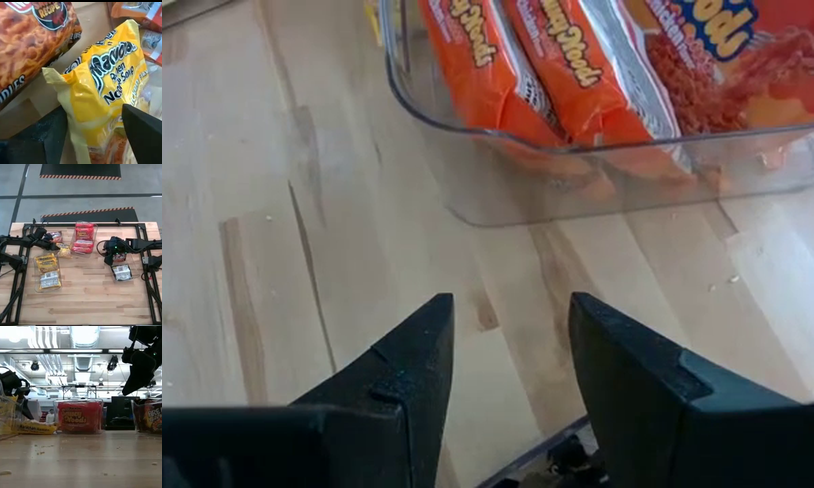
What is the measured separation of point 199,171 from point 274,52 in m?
0.097

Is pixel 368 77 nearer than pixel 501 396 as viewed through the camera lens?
No

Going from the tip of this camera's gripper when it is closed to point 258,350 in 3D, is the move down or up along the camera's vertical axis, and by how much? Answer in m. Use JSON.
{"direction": "down", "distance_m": 0.037}

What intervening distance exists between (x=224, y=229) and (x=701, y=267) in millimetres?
267

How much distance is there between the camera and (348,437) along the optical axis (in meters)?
0.042

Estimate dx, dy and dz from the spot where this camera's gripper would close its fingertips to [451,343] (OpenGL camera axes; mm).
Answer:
(-16, -4, 11)

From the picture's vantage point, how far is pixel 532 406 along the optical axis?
219 millimetres

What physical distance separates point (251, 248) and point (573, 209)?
0.179 meters

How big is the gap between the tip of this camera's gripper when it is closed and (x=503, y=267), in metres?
0.135

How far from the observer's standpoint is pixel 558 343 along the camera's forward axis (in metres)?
0.230

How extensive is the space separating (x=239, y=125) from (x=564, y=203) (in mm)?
207

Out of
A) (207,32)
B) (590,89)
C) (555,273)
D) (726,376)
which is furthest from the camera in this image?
(207,32)

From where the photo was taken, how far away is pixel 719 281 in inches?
9.55

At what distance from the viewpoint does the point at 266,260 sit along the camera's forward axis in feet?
0.804

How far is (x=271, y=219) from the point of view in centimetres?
25.4

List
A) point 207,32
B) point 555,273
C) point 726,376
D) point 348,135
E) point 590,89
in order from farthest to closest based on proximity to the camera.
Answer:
point 207,32
point 348,135
point 555,273
point 590,89
point 726,376

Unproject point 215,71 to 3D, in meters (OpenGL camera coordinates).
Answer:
(-0.182, 0.115, -0.292)

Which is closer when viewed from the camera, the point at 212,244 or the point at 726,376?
the point at 726,376

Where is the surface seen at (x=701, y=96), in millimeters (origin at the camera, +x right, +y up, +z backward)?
(105, 73, -221)

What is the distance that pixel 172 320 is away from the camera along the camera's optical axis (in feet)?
0.764

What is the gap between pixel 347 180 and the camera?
263 mm

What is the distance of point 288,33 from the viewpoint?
30.4 cm

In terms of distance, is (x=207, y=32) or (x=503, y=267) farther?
(x=207, y=32)

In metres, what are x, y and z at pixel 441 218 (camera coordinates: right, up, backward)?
(-0.027, 0.015, -0.255)

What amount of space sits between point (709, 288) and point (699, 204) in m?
0.050

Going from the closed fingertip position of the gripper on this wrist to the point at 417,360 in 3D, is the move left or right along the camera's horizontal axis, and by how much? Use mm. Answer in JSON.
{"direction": "left", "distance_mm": 20}

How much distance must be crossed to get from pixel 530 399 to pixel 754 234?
155mm
